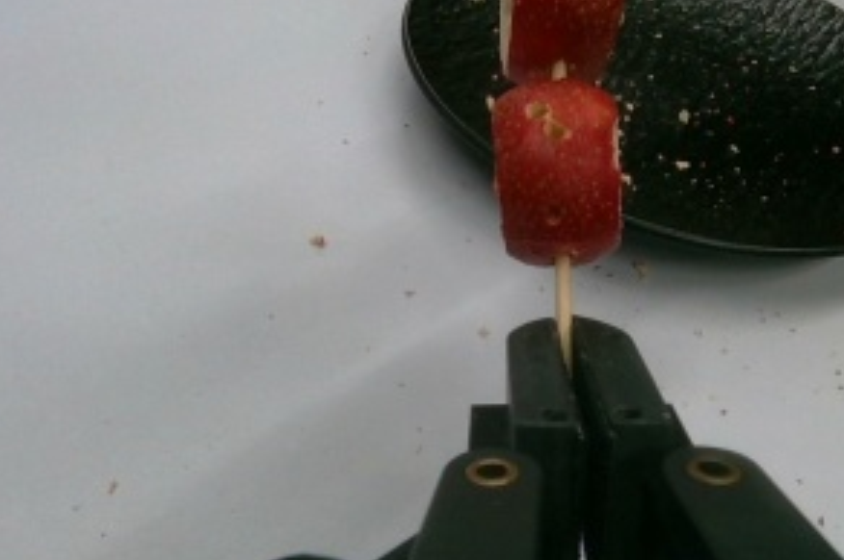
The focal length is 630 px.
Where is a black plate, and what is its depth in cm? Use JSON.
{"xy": [787, 142], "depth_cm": 23.2}
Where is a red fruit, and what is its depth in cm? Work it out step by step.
Pixel: (553, 116)
Edges: (553, 81), (560, 252)
Size in the image = √((560 − 553)² + (252 − 81)²) = 171 px
Physical size ≈ 2.5 cm
Distance = focal length × physical size / size in the image = 630 × 2.5 / 171 = 9.2 cm
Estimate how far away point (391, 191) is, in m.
0.200
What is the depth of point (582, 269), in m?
0.191
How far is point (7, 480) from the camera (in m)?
0.130
